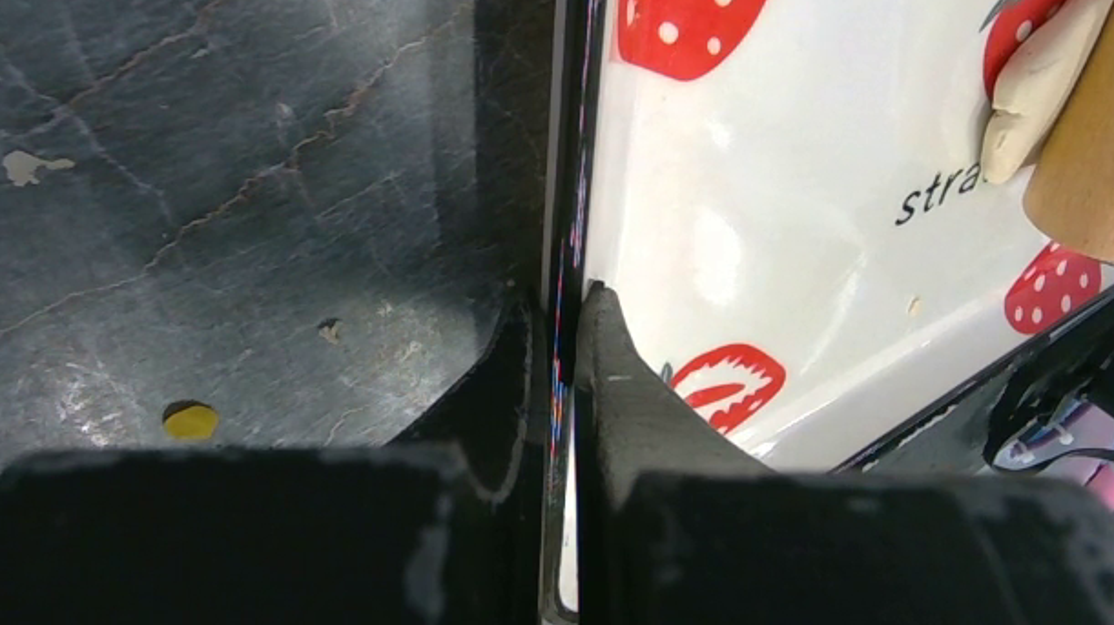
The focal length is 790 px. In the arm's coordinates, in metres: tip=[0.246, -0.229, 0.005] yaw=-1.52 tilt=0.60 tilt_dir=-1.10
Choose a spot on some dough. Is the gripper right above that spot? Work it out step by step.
Dough: at (1041, 73)
Spot straight below the gripper: (551, 289)
Error right in the picture ≈ 0.145 m
Error up in the picture ≈ 0.010 m
Picture right, in the arm's axes = (cos(yaw), sin(yaw)) = (cos(-1.52), sin(-1.52)) = (0.051, -0.999)
Picture up, in the arm's axes = (-sin(yaw), cos(yaw)) = (0.999, 0.051)
Move = error right · picture right + error up · picture up = 0.145 · (0.051, -0.999) + 0.010 · (0.999, 0.051) = (0.017, -0.144) m
Target = tip + move = (0.246, -0.229) + (0.017, -0.144) = (0.263, -0.373) m
Distance to move = √(0.017² + (-0.144)²) = 0.145 m
Lined up (within 0.02 m)? 0.145 ≥ 0.02, so no
